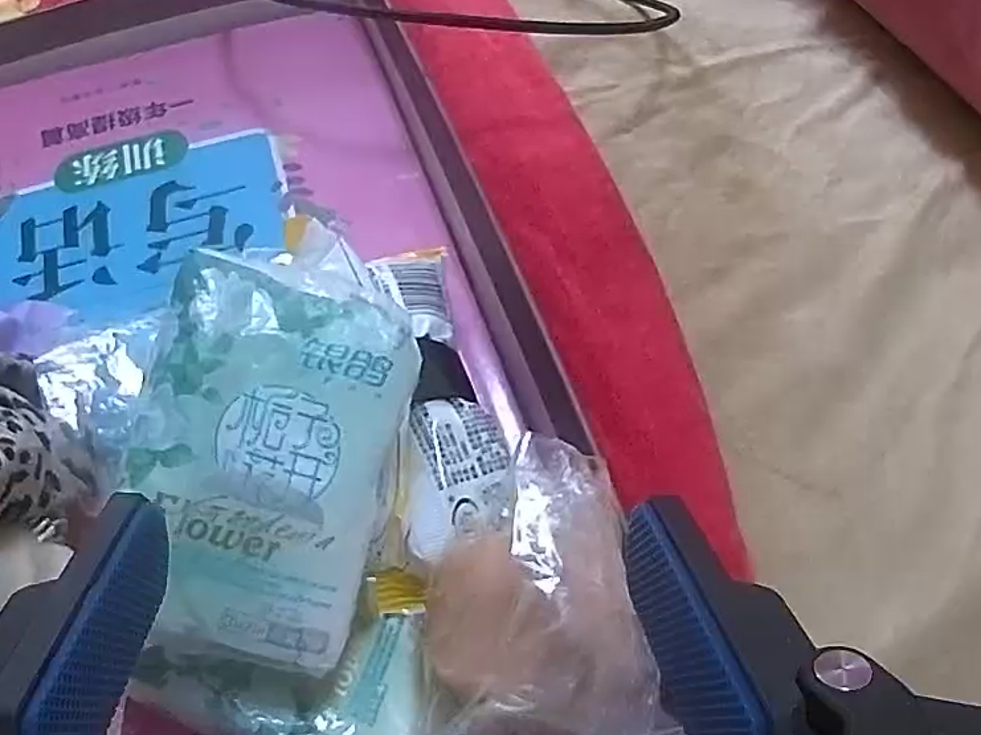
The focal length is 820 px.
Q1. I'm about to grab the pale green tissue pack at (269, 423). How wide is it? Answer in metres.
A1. 0.053 m.

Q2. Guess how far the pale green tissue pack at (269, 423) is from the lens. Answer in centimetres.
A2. 15.7 cm.

